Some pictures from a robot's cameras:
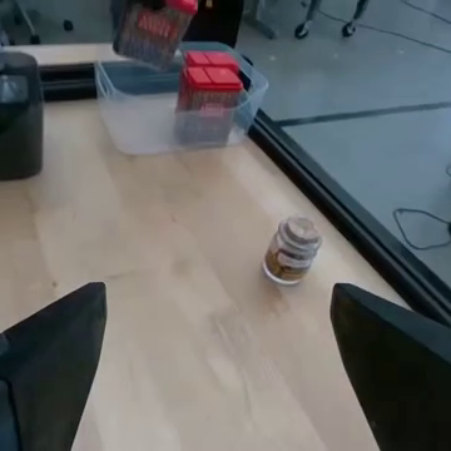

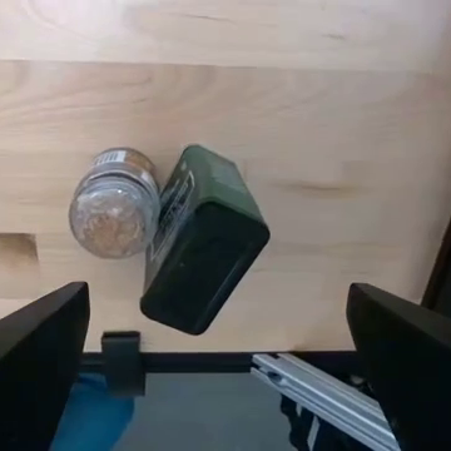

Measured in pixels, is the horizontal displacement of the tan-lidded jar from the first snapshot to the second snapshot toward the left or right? left
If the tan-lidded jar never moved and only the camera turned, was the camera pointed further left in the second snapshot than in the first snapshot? no
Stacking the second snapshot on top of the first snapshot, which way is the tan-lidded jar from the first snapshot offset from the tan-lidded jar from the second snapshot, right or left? right
